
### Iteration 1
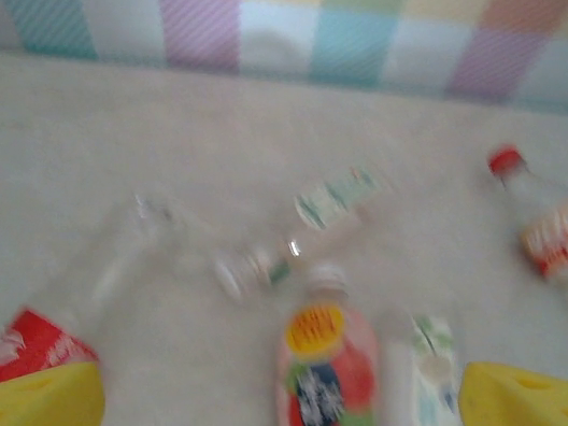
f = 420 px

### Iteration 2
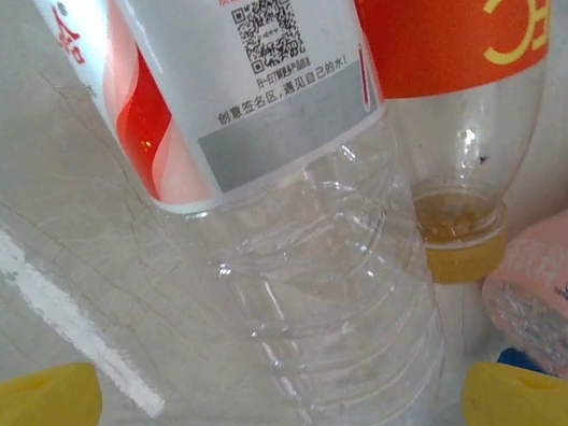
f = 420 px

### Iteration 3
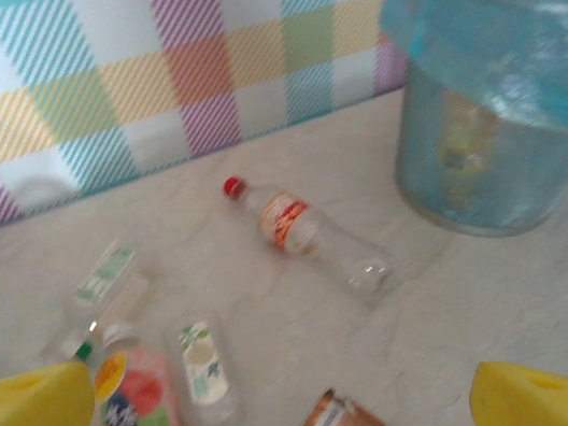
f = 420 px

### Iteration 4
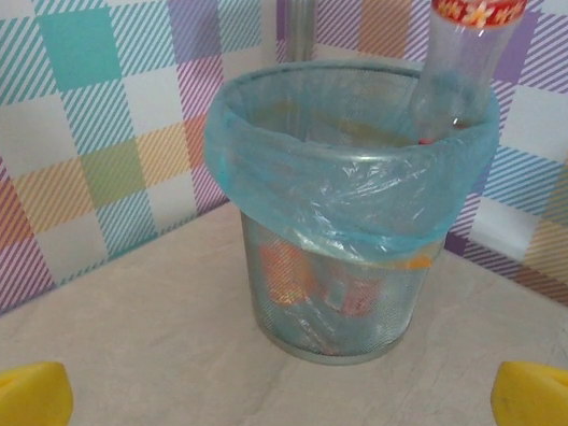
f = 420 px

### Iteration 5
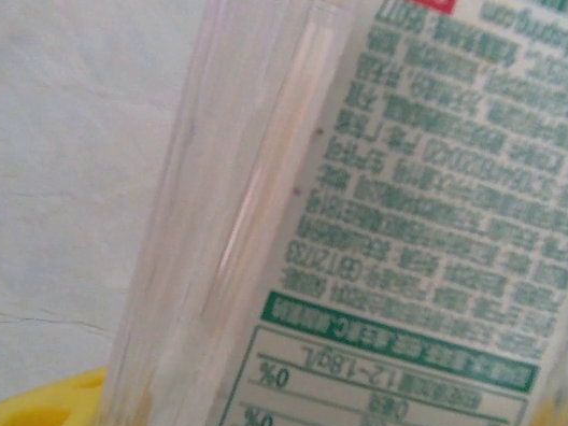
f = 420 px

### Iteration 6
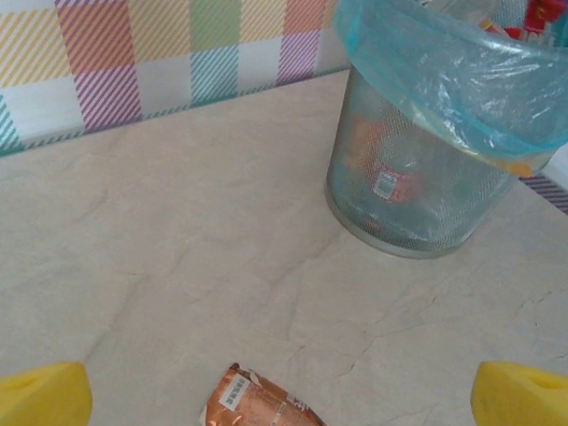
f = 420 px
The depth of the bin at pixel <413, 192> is 18 inches.
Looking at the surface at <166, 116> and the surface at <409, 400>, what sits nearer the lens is the surface at <409, 400>.
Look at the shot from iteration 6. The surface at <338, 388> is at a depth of 16 inches.
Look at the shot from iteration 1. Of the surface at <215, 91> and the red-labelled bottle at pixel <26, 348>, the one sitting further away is the surface at <215, 91>.
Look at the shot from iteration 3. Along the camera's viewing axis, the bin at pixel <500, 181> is 18 inches out.
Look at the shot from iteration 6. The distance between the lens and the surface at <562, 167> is 27 inches.
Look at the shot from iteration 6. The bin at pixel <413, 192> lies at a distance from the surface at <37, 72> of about 19 inches.
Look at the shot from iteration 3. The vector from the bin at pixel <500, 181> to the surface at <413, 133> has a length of 4 inches.
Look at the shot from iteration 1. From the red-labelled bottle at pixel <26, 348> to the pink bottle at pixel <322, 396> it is 7 inches.
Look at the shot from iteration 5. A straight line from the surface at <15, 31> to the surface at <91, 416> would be 8 inches long.
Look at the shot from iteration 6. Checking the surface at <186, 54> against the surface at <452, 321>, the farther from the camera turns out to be the surface at <186, 54>.
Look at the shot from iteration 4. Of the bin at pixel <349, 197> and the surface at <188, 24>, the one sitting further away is the surface at <188, 24>.
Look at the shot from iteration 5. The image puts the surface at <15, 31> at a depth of 8 inches.
